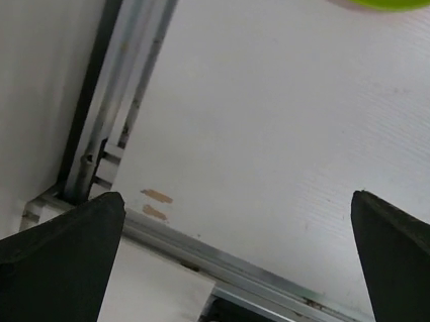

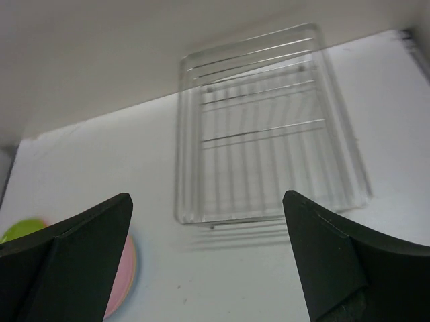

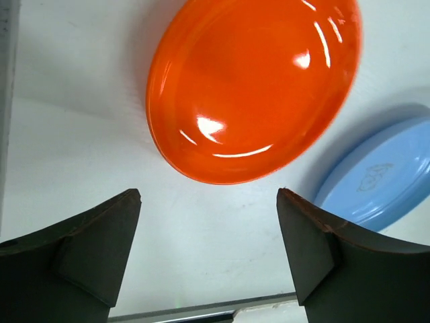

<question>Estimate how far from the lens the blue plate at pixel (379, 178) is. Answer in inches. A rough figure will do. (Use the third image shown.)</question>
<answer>13 in</answer>
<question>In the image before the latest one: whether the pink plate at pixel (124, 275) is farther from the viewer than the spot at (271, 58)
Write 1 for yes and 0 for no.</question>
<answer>0</answer>
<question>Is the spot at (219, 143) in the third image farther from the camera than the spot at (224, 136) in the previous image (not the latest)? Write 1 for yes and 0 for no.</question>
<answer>0</answer>
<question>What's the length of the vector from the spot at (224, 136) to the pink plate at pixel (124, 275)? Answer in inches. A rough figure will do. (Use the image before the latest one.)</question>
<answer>14 in</answer>
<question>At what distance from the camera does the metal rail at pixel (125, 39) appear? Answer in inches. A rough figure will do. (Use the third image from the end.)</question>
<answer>16 in</answer>
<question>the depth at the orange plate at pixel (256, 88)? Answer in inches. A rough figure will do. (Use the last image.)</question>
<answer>7 in</answer>
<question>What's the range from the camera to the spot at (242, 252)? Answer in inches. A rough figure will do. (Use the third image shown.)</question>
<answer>13 in</answer>
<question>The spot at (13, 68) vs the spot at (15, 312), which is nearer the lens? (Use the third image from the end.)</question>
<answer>The spot at (15, 312)</answer>
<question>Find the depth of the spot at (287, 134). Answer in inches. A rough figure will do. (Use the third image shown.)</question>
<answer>8 in</answer>
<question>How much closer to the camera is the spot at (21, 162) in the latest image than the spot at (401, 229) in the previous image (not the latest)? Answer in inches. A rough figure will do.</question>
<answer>11 in</answer>
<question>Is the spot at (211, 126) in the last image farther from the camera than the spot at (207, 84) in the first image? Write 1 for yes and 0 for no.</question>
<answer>0</answer>
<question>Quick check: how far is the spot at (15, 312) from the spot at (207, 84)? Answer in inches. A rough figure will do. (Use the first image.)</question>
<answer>11 in</answer>
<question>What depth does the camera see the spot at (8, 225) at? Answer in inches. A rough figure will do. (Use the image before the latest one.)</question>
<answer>27 in</answer>
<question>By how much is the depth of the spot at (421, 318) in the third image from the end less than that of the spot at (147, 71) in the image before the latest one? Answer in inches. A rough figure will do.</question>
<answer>23 in</answer>
